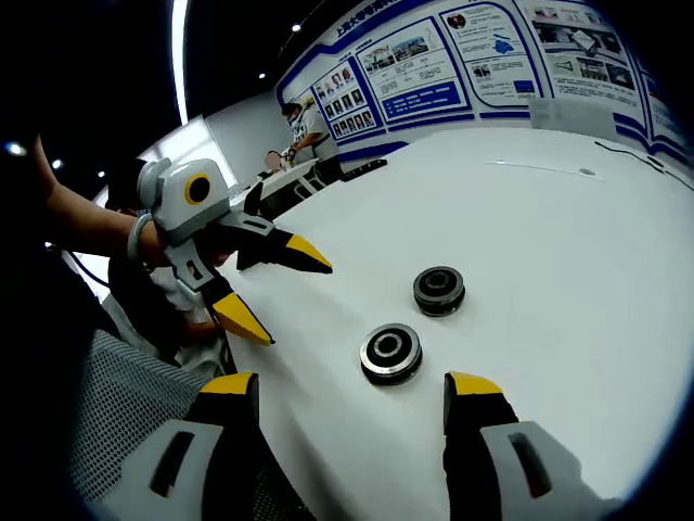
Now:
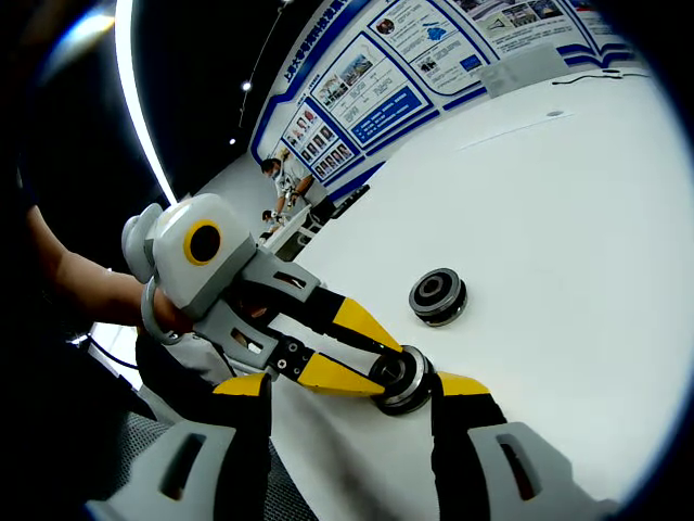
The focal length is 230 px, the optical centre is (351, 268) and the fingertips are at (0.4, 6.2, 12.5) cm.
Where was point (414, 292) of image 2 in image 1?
[420, 280]
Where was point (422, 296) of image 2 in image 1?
[427, 286]
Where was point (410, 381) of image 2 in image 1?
[402, 358]
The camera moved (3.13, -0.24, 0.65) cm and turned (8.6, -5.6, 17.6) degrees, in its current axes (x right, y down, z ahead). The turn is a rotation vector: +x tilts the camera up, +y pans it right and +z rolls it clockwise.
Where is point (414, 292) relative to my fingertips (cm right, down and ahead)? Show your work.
In image 1: (420, 280)
Lens distortion: small
With the camera's turn undone = (420, 280) rotated by (-8.6, 5.6, -17.6) degrees = (452, 289)
Disparity in x = 452 − 414 = 38 px
Pixels from centre = 452 − 351 = 101 px
Depth = (focal length × move right − pixels from centre × move ahead) ÷ disparity = (230 × 3.13 − 101 × 0.65) ÷ 38 = (719.9 − 65.65) ÷ 38 = 654.25 ÷ 38 = 17.2 cm
Right of the camera ≈ 4.9 cm
Down from the camera ≈ 1.8 cm
From the fingertips = (right, down, depth) − fingertips = (4.9, 1.8, 17.2) − (0.4, 6.2, 12.5) = (4.5, -4.4, 4.7) cm
If I closed now, would that point be between the fingertips? no
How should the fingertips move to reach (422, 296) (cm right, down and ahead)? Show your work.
In image 1: (427, 286)
Lens distortion: small
With the camera's turn undone = (427, 286) rotated by (-8.6, 5.6, -17.6) degrees = (461, 293)
Disparity in x = 461 − 422 = 39 px
Pixels from centre = 461 − 351 = 110 px
Depth = (focal length × move right − pixels from centre × move ahead) ÷ disparity = (230 × 3.13 − 110 × 0.65) ÷ 39 = (719.9 − 71.5) ÷ 39 = 648.4 ÷ 39 = 16.6 cm
Right of the camera ≈ 5.3 cm
Down from the camera ≈ 2.1 cm
From the fingertips = (right, down, depth) − fingertips = (5.3, 2.1, 16.6) − (0.4, 6.2, 12.5) = (4.9, -4.1, 4.1) cm
If I closed now, would that point be between the fingertips? no
